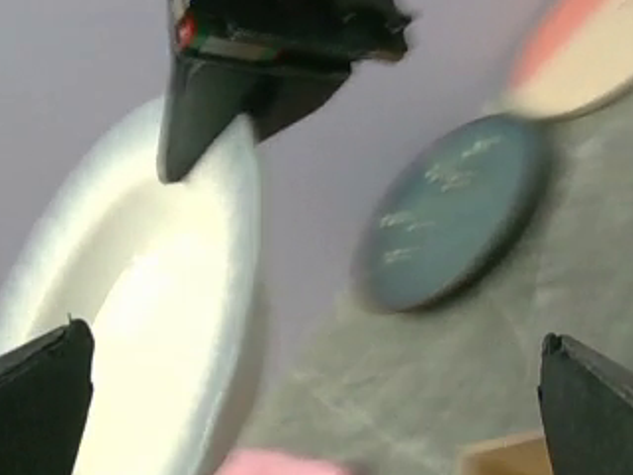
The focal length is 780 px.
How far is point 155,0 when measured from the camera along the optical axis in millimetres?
688

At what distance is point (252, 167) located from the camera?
0.26m

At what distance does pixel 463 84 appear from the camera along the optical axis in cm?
77.8

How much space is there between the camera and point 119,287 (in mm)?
332

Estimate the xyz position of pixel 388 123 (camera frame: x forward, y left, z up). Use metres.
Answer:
(0.771, -0.072, 0.113)

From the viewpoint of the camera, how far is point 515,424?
19.22 inches

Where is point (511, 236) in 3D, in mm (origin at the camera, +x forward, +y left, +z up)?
(614, -156, 1)

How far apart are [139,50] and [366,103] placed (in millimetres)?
219

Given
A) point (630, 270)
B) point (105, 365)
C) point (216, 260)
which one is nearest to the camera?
point (216, 260)

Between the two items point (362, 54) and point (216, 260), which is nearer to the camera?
point (362, 54)

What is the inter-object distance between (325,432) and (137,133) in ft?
1.31

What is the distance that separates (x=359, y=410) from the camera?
0.64 meters

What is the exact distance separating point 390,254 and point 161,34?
287mm

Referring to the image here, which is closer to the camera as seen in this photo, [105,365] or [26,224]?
[105,365]

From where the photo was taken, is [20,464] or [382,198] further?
[382,198]

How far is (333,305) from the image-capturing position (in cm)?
78.5

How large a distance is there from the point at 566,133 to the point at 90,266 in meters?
0.44

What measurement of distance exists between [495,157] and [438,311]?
0.495 feet

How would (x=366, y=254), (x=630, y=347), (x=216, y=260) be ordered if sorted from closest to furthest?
(x=216, y=260) < (x=630, y=347) < (x=366, y=254)

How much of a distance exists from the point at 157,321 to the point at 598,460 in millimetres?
218

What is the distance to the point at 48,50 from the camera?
679 millimetres

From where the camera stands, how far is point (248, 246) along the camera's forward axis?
24.3 centimetres

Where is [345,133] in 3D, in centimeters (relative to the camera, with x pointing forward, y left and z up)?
(76.3, -2.9, 10.2)
